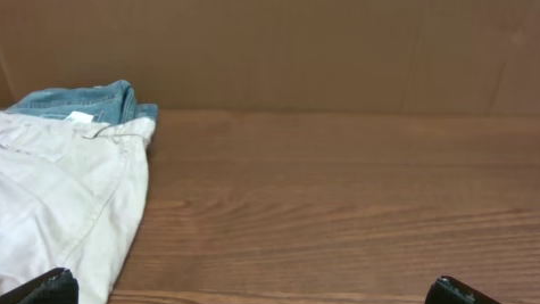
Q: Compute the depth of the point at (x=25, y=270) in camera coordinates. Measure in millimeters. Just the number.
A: 277
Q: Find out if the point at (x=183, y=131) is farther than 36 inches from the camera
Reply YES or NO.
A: NO.
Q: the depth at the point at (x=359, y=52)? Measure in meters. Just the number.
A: 0.586
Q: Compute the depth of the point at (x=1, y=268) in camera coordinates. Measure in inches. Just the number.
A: 10.6
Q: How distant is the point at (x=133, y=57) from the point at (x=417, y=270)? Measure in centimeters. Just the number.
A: 51.6
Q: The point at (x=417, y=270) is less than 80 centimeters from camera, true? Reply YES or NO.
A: YES.
